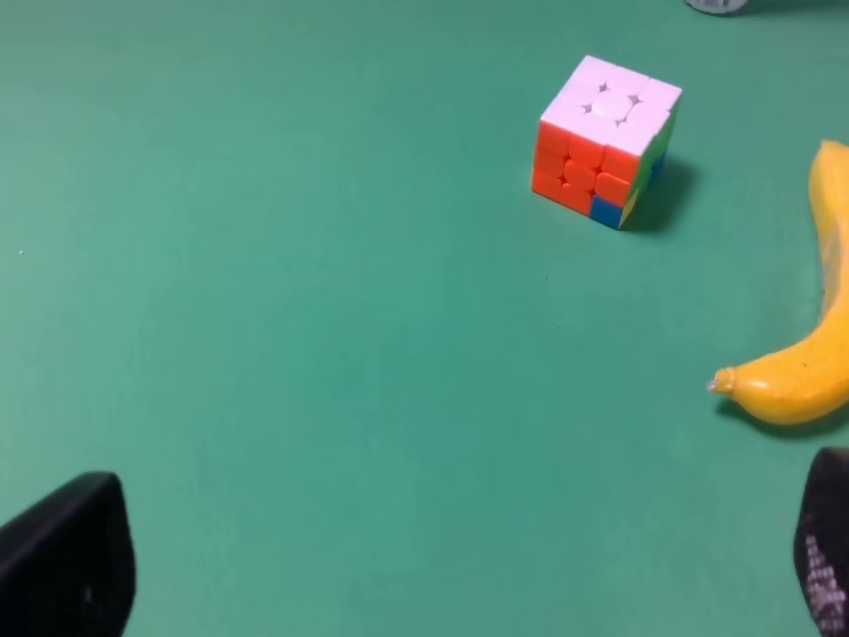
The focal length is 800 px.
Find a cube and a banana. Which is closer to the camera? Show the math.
Cube: at (605, 129), depth: about 41.0 cm
Banana: at (791, 385), depth: about 36.1 cm
Compare the depths: 36.1 < 41.0
Answer: banana
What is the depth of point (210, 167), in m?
0.468
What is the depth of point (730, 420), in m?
0.381
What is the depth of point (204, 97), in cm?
49.9
